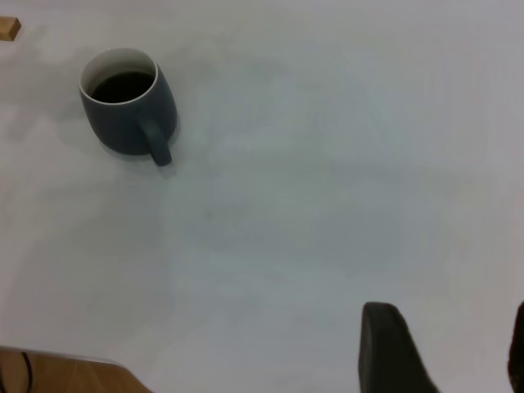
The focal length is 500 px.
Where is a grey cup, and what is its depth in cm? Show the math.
Location: (127, 102)
Opposite edges: (109, 50), (148, 154)
Apparent span = √((148 − 109)² + (154 − 50)²) = 111 px
Actual span ≈ 11.9 cm
Distance from the camera = focal length × actual span ÷ apparent span = 500 × 11.9 ÷ 111 = 53.6 cm
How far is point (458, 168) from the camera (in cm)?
56.1
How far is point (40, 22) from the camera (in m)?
0.675
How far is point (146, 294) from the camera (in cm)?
48.9
